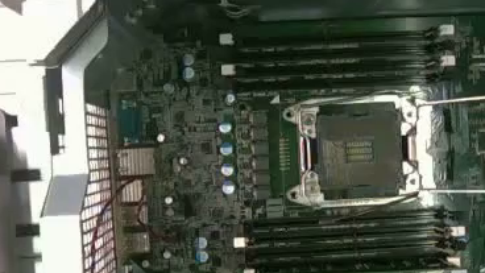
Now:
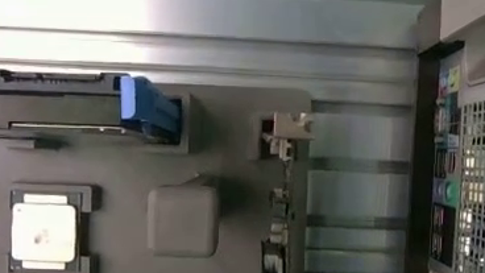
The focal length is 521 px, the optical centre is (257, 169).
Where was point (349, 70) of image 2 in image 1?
hidden
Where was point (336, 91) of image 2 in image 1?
hidden
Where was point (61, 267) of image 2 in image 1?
out of view
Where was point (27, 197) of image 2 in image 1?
out of view
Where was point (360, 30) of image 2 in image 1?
hidden
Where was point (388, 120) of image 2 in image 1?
hidden
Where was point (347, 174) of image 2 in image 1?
hidden
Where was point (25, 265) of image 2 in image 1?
out of view
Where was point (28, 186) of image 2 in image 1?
out of view
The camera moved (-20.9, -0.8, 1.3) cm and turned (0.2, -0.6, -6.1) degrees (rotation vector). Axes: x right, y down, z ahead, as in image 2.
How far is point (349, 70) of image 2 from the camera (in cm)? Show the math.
Match in image 1: hidden, so can't triangulate
Depth by eye ≈ 36.3 cm
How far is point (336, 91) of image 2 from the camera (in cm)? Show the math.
Match in image 1: hidden, so can't triangulate
Depth by eye ≈ 36.3 cm
